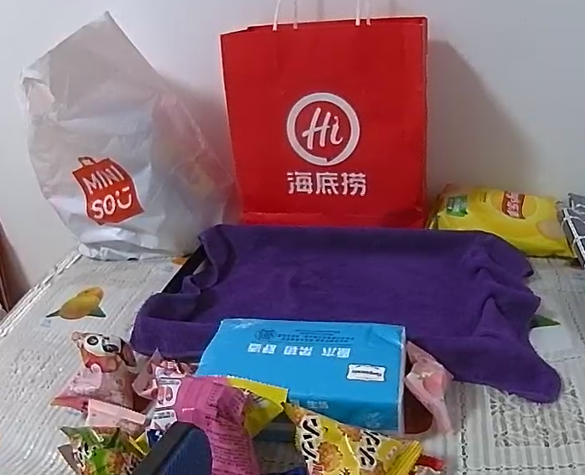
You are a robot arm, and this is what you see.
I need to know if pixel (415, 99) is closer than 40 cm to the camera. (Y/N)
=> N
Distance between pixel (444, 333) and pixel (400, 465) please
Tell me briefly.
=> A straight line from pixel (444, 333) to pixel (400, 465) would be 18.6 cm long.
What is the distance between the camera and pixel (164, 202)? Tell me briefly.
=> In camera coordinates, pixel (164, 202) has a depth of 62.7 cm.
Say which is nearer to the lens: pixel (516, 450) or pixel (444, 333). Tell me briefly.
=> Measured from the camera, the closer of pixel (516, 450) and pixel (444, 333) is pixel (516, 450).
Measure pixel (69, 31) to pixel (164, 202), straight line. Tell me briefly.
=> The straight-line distance between pixel (69, 31) and pixel (164, 202) is 35.5 cm.
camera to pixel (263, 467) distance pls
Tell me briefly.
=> From the viewpoint of this photo, pixel (263, 467) is 35.2 cm away.
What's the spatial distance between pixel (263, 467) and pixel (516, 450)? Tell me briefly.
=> Measured point to point, pixel (263, 467) and pixel (516, 450) are 18.8 cm apart.
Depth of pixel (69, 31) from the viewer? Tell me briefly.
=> Pixel (69, 31) has a depth from the camera of 71.4 cm.
